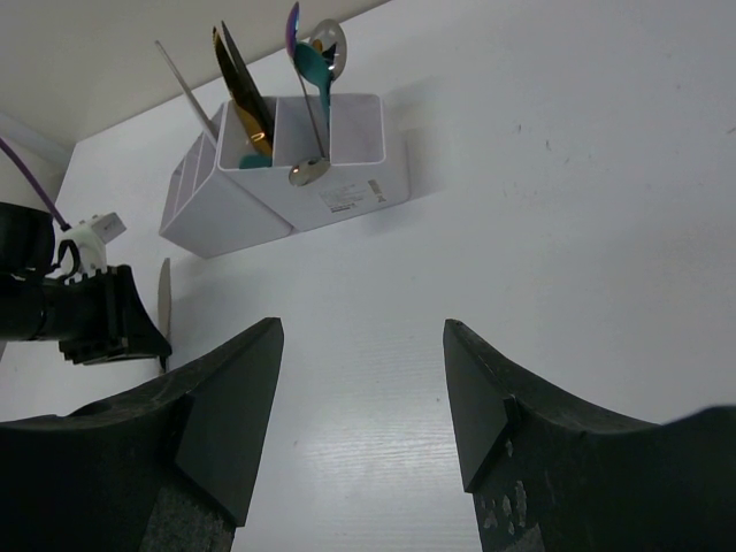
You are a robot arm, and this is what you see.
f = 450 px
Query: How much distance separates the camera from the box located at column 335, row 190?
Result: 455mm
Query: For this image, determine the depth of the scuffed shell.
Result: No scuffed shell in view, so I can't say.
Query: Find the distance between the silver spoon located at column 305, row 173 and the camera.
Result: 406mm
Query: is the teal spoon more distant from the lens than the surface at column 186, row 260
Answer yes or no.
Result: no
